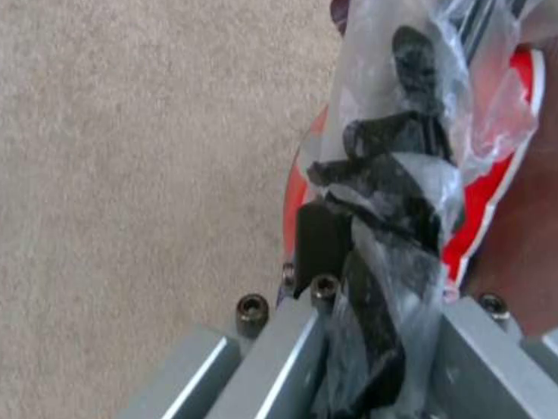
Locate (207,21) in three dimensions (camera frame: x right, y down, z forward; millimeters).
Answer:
(-89, -176, 466)

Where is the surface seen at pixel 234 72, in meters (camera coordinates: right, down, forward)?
(-0.054, -0.127, 0.460)

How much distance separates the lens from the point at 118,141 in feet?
1.356

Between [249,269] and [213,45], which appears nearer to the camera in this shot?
[249,269]

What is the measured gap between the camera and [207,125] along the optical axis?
1.439 ft

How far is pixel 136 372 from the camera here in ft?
1.229

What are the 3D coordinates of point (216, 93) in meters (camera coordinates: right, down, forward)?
(-0.074, -0.104, 0.449)

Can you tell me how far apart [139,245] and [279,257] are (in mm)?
148

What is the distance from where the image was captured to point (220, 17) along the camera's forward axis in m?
0.471

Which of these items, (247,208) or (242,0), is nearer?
(247,208)

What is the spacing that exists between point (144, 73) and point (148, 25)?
4.9cm

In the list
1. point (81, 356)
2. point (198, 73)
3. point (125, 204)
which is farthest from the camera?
point (198, 73)

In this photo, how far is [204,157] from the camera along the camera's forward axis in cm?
43.0

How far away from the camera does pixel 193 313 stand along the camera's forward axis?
15.57 inches

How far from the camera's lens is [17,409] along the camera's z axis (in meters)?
0.351

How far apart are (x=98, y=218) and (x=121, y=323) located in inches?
3.28

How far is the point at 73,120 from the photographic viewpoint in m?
0.408

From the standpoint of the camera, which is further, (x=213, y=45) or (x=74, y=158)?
(x=213, y=45)

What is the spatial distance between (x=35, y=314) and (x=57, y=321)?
2.0 centimetres

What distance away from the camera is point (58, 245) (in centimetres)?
38.1

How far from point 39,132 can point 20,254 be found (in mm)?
95

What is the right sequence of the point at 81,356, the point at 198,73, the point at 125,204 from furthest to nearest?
the point at 198,73, the point at 125,204, the point at 81,356

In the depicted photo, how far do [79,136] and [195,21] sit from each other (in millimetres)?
168
